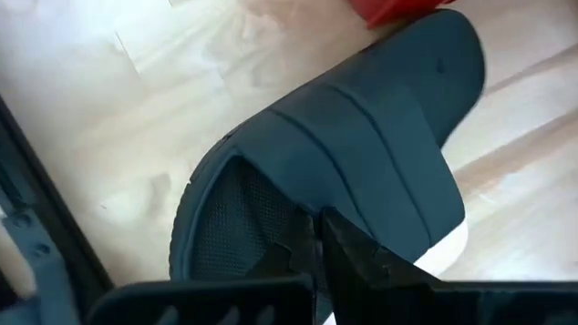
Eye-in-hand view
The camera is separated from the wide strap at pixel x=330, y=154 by 12 cm.
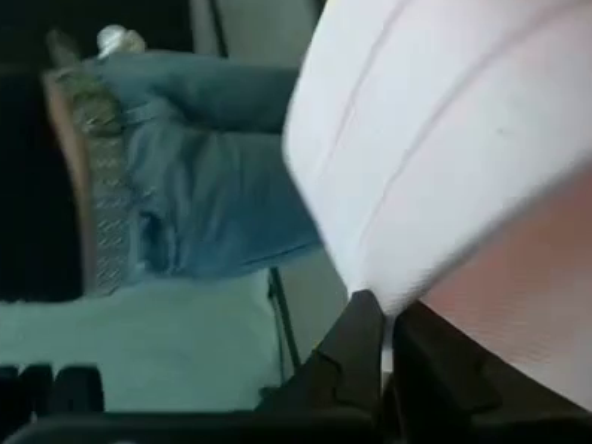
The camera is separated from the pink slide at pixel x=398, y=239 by 11 cm.
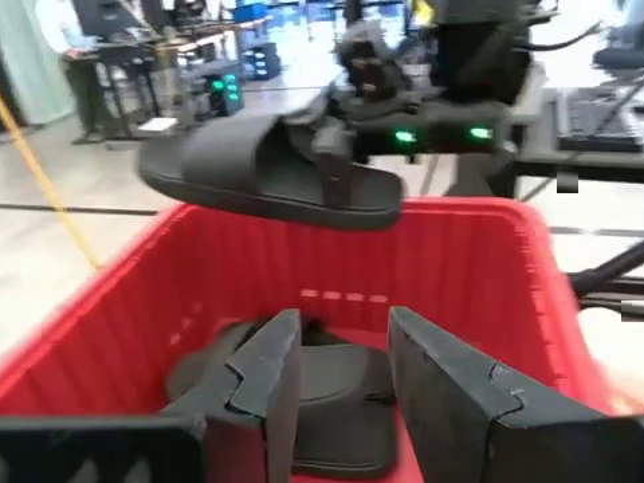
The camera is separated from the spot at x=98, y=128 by 434 cm.
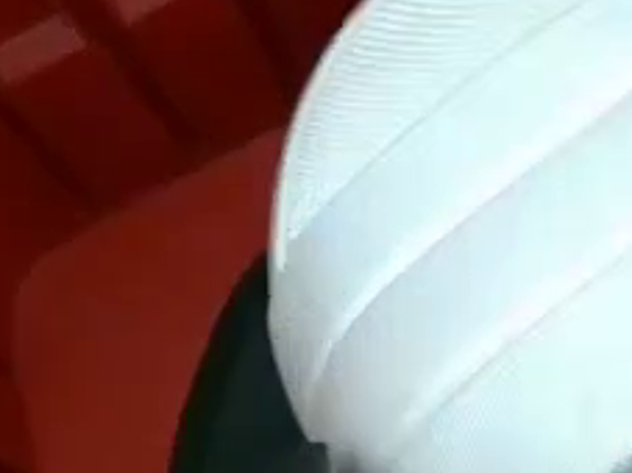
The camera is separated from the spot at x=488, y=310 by 10 cm.
